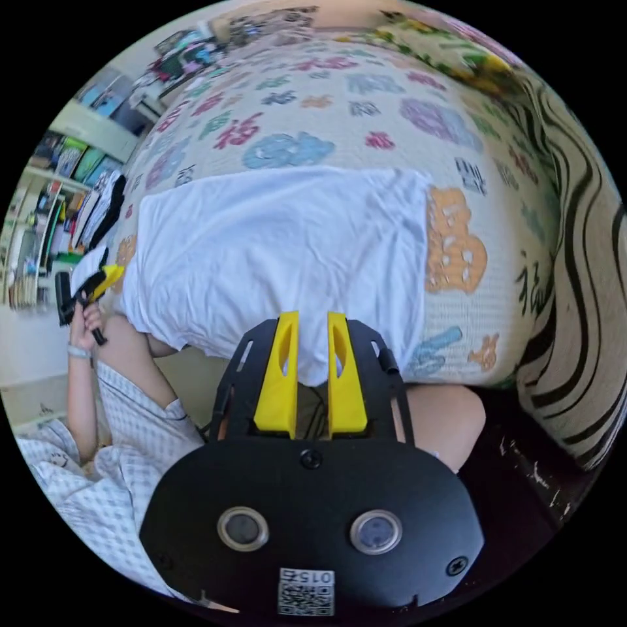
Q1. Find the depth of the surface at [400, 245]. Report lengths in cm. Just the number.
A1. 19.3

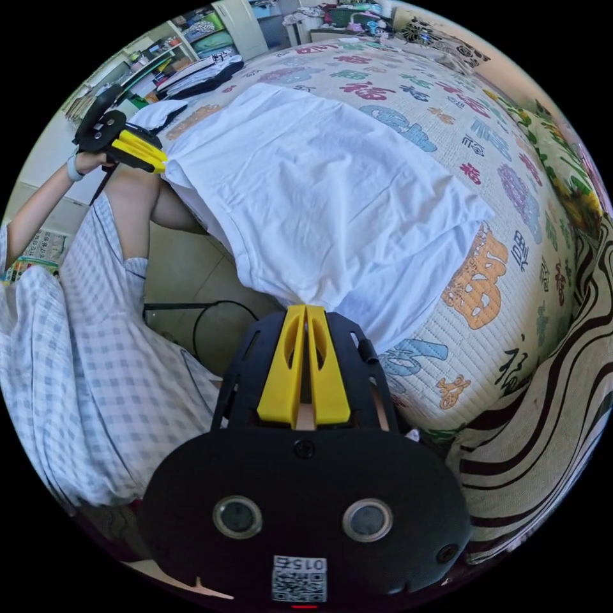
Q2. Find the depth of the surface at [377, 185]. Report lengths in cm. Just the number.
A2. 17.4

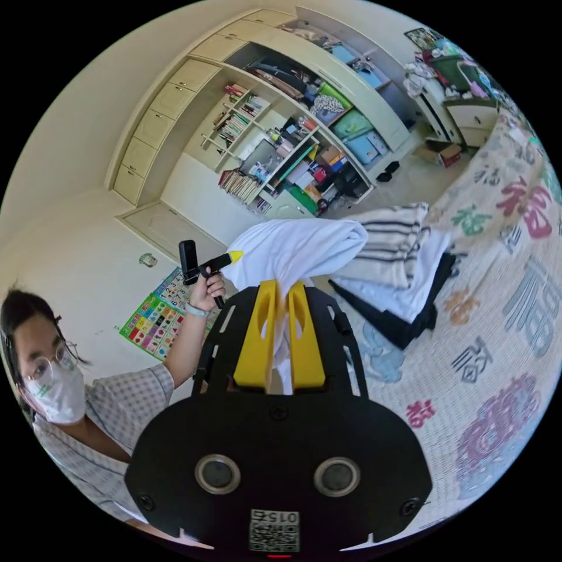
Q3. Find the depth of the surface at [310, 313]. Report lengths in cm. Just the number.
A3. 9.0

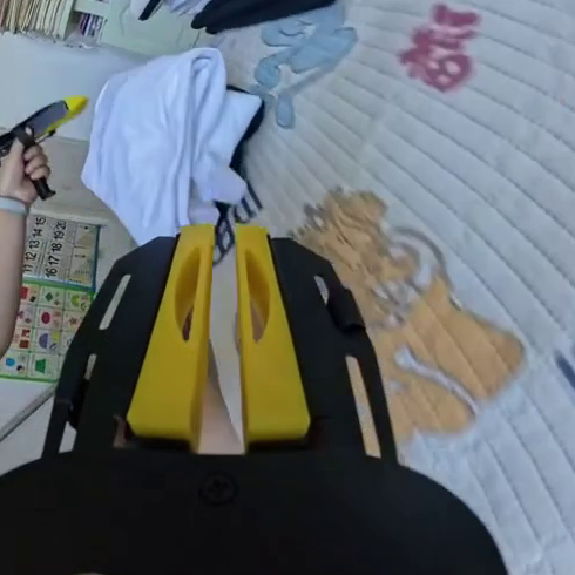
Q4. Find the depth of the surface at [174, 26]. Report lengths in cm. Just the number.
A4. 129.3

